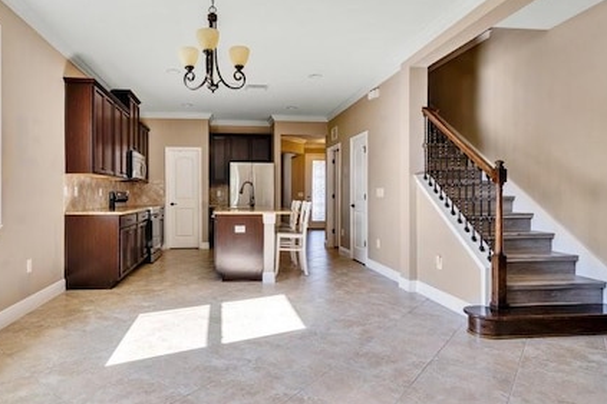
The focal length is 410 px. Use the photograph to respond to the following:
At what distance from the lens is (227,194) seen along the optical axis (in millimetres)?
8835

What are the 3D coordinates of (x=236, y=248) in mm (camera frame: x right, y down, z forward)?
(-854, 576, 5027)

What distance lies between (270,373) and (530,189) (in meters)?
3.57

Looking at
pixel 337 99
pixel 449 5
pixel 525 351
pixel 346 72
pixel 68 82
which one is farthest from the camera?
pixel 337 99

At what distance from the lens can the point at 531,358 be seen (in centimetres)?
290

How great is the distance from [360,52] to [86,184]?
12.1 ft

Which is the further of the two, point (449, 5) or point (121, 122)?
point (121, 122)

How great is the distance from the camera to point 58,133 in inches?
160

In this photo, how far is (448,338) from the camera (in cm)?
321

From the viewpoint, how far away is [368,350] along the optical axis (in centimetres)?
289

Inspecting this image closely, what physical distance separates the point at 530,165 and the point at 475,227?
3.56ft

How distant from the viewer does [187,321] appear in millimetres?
3373

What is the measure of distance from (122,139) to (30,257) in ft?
8.38

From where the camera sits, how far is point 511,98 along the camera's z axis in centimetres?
484

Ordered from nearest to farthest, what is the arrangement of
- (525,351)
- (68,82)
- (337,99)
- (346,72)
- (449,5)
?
(525,351) < (449,5) < (68,82) < (346,72) < (337,99)

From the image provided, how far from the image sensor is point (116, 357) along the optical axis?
8.43 feet

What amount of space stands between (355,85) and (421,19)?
2224 mm

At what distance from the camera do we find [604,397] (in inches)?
93.6

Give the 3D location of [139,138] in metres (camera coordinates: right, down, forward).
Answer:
(-2.86, -1.11, 6.85)

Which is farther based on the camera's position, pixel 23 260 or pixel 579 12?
pixel 579 12

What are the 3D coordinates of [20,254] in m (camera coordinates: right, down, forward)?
(-2.44, 0.45, 3.28)

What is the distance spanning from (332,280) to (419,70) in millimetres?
2662

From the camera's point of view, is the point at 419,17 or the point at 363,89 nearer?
the point at 419,17
